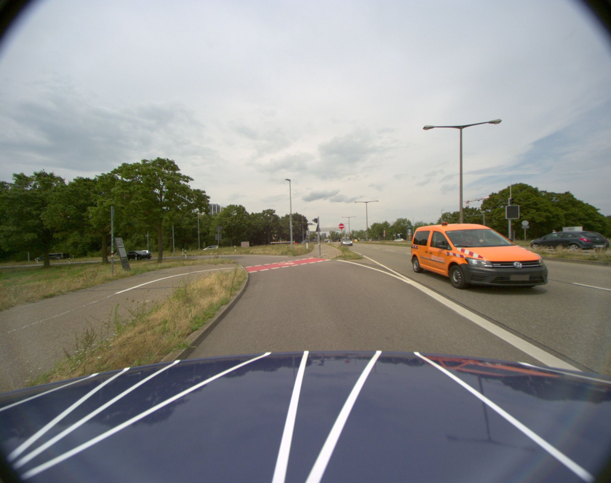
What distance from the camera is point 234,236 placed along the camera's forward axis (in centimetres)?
6141

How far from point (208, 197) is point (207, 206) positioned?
58.2 inches

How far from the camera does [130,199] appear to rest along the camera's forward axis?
2024cm

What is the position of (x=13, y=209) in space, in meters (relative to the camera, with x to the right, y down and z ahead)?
(-33.94, -4.01, 24.86)

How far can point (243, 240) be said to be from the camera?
74.4 metres

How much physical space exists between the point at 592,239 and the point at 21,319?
83.3 ft

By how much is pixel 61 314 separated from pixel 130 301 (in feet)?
4.28

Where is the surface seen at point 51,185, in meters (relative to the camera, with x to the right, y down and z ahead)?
(-34.49, -7.81, 28.98)

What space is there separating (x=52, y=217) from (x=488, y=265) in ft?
117

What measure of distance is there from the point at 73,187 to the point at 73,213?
4.88 meters

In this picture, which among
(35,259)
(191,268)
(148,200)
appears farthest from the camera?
(35,259)

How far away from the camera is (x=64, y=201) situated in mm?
23132

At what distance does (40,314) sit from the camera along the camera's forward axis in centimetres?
508

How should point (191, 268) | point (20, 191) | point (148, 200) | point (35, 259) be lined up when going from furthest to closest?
point (35, 259) > point (20, 191) > point (148, 200) > point (191, 268)

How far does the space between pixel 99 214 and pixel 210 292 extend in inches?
732

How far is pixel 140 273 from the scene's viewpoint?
12.0m

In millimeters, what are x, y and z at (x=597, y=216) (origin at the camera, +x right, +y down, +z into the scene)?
(68940, -6377, 50797)

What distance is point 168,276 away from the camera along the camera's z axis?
36.4ft

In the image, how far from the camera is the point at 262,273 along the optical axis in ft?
39.1

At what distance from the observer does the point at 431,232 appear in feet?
26.5

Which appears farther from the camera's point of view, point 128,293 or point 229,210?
point 229,210

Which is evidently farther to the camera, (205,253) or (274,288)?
(205,253)

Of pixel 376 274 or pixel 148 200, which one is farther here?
pixel 148 200
